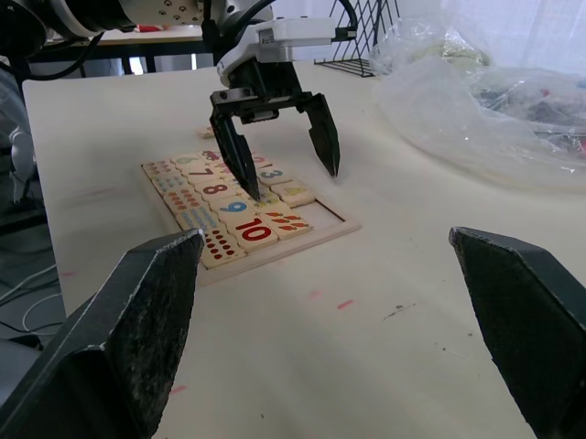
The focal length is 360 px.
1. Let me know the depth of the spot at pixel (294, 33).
~9.0 inches
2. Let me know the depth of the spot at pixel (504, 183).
~13.2 inches
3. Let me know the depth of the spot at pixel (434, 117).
~18.1 inches
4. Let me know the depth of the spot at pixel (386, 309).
~8.1 inches
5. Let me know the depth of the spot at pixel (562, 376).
~2.4 inches
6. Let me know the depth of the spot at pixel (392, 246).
~10.1 inches
